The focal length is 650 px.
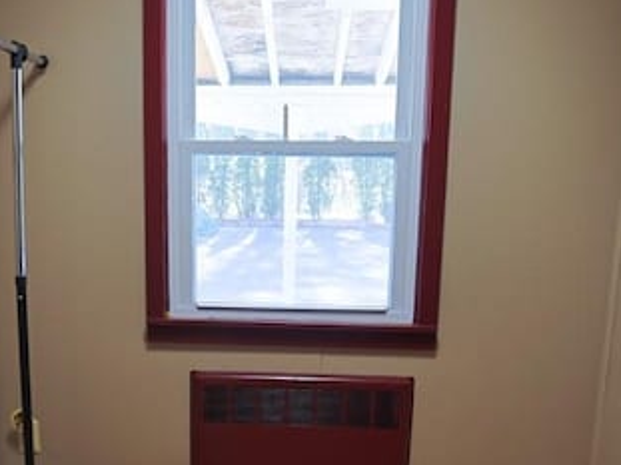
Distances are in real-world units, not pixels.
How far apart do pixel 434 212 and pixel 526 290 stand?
43 centimetres

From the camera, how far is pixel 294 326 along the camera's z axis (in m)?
2.37

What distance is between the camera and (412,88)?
2.42m

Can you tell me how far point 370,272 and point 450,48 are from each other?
0.80 m

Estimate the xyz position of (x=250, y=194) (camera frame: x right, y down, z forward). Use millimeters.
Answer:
(-229, -132, 2416)

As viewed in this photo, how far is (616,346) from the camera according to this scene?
7.84 ft

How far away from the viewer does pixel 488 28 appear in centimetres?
236

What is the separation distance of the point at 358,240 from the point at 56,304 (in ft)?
3.76

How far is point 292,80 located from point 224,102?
0.83 feet

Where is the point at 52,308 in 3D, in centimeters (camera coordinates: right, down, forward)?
(-97, 28, 232)

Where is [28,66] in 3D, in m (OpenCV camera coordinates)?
(-1.00, -0.58, 2.27)

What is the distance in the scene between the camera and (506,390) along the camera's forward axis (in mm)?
2437

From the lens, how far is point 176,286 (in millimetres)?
2411

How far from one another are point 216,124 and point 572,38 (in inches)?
47.8

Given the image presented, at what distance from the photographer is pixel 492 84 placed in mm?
2376

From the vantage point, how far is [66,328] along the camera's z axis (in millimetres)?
2332

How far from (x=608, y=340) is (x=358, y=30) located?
139cm

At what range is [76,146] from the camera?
230 cm
